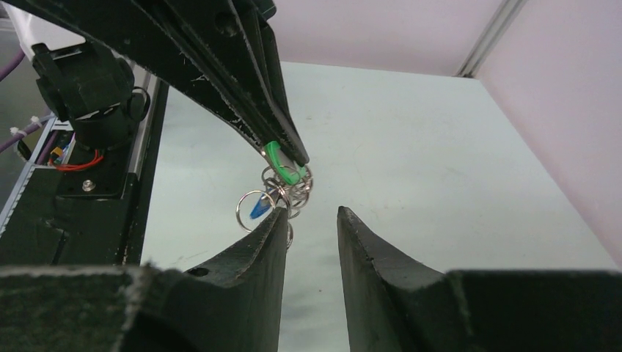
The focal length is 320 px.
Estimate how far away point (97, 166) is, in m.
0.411
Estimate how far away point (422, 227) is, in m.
0.468
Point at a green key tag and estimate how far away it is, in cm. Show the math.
Location: (292, 172)
Endpoints: (265, 145), (300, 180)
Apparent size = √((300 - 265)² + (180 - 145)²) = 49 px
Actual size ≈ 2.3 cm
Depth = focal length × actual size / apparent size = 320 × 2.3 / 49 = 15.0 cm
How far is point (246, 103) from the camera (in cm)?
13.4
